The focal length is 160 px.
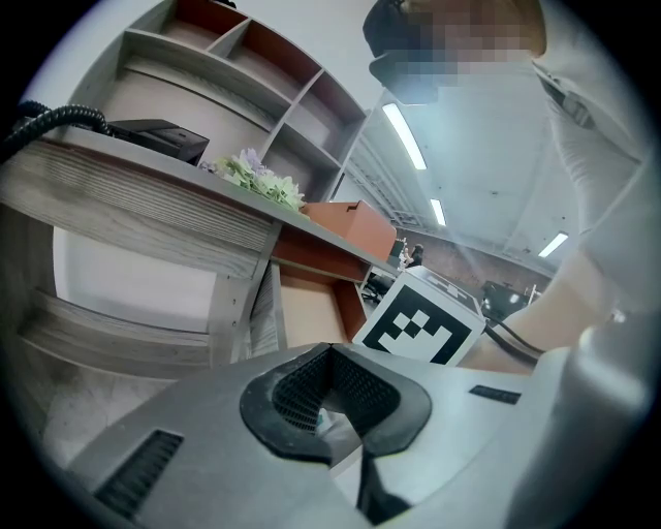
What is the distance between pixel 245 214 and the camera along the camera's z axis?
0.480ft

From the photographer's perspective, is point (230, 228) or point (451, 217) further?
point (451, 217)

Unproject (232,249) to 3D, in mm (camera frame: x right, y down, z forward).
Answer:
(-105, -16, 152)

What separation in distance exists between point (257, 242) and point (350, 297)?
22.6 centimetres

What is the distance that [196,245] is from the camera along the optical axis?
4.99 inches

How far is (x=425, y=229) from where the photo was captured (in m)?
4.729

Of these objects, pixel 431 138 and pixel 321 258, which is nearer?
pixel 321 258

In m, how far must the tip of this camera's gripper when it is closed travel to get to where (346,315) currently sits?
0.220

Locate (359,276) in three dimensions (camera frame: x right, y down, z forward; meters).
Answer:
(0.062, 0.026, 0.319)

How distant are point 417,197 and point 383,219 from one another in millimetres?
4217

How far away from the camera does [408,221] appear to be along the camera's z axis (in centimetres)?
480.9

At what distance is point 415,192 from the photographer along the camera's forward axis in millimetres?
3390

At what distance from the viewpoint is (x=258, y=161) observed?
0.940ft

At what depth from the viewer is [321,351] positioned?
94mm

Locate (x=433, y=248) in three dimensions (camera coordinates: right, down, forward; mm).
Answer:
(3368, -509, 4551)

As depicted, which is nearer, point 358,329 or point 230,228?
point 230,228

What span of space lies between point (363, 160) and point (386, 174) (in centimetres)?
65.8

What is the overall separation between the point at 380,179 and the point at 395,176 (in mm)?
449

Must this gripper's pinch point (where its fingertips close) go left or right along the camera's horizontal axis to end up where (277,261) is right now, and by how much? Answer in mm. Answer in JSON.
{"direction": "left", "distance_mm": 76}

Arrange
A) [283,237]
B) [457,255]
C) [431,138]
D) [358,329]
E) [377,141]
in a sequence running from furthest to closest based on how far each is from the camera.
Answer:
[457,255], [377,141], [431,138], [358,329], [283,237]

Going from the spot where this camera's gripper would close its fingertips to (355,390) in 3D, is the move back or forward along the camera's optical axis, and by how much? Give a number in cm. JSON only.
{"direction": "back", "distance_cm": 3.5}

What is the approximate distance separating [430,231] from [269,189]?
18.570 feet

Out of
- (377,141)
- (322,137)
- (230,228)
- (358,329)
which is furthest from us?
(377,141)

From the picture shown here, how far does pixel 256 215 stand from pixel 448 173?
3490 mm

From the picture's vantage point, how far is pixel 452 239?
414.6 centimetres

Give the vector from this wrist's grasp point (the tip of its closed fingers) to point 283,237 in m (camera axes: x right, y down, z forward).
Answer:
(-0.066, -0.087, 0.076)

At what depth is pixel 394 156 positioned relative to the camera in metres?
2.561
